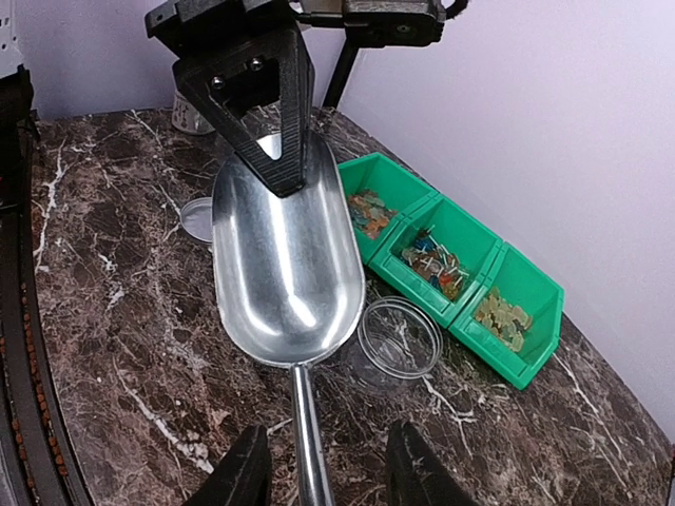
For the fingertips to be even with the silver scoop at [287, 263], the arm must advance 8 cm.
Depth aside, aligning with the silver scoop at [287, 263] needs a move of 2 cm to the left and 2 cm up.
